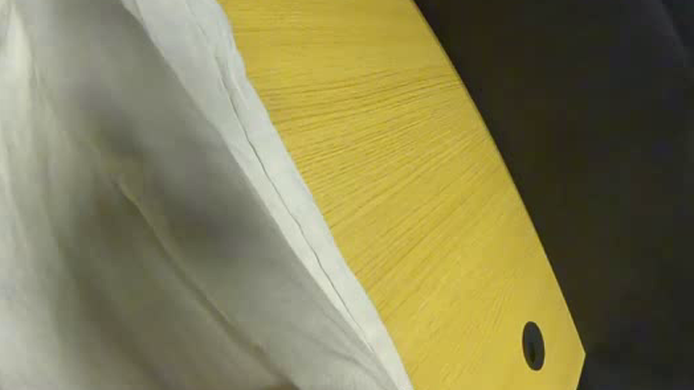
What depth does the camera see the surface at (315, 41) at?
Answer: 296 mm
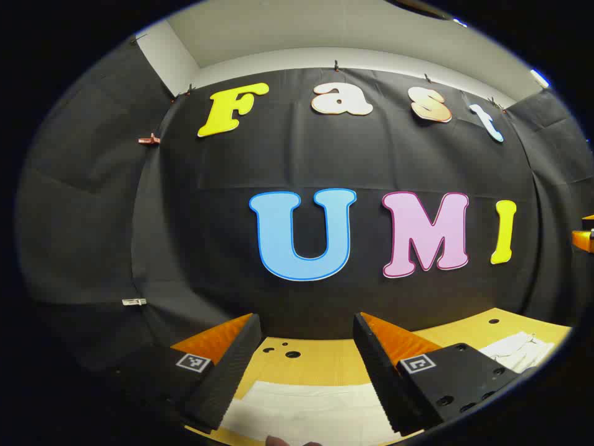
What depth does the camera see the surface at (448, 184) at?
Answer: 525 mm
